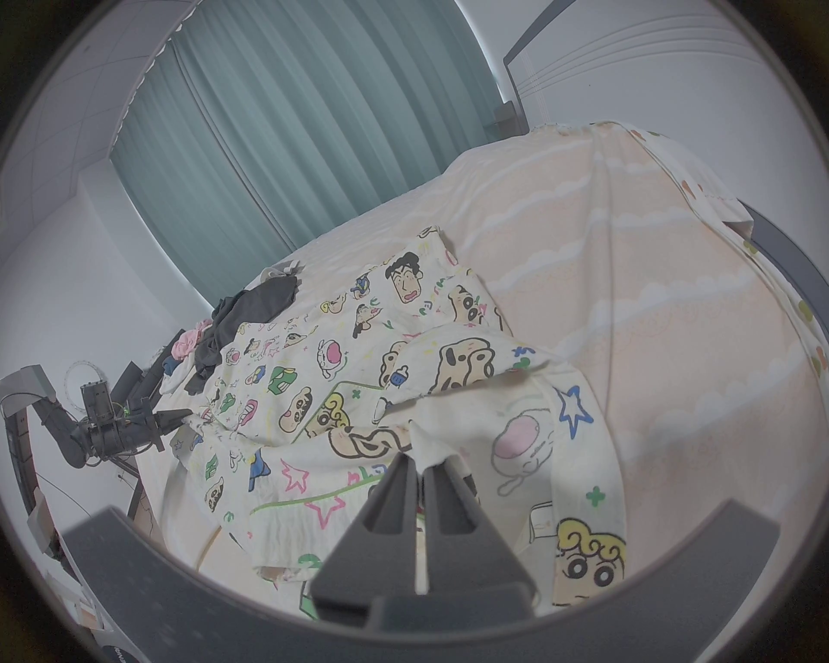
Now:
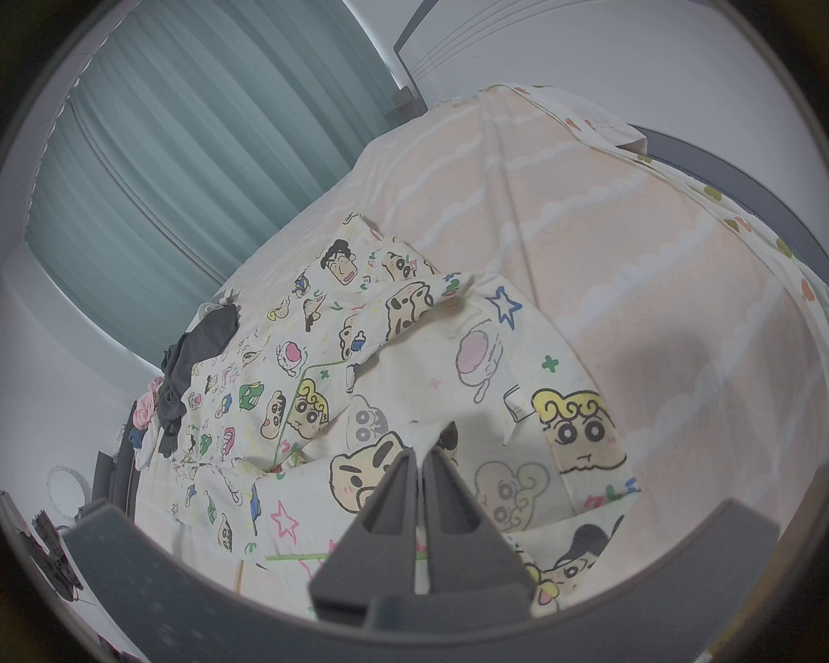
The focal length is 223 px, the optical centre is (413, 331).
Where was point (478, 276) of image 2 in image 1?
[553, 362]
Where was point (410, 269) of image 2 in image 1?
[477, 313]
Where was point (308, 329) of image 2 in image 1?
[355, 336]
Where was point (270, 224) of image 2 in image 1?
[351, 208]
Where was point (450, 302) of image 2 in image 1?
[511, 374]
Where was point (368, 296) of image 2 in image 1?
[424, 324]
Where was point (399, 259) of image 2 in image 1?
[468, 297]
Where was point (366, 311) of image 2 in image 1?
[418, 345]
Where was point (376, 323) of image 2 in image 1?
[423, 367]
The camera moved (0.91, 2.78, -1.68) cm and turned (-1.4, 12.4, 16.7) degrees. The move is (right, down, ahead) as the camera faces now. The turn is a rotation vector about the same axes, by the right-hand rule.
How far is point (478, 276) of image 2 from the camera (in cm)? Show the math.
Same point in image 1: (553, 362)
Lens distortion: too large to triangulate
Depth by eye ≈ 13.0 cm
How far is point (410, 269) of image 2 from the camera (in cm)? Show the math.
Same point in image 1: (477, 313)
Lens distortion: small
Corrected for the turn = (477, 313) rotated by (1.4, -12.4, -16.7) degrees = (420, 298)
Parallax in y = 298 - 269 = 29 px
Pixels from centre = 298 - 331 = -33 px
Depth = (focal length × move down - pixels from centre × move ahead) / parallax = (223 × 2.78 - (-33) × (-1.68)) / 29 = (619.94 - 55.44) / 29 = 564.5 / 29 = 19.5 cm
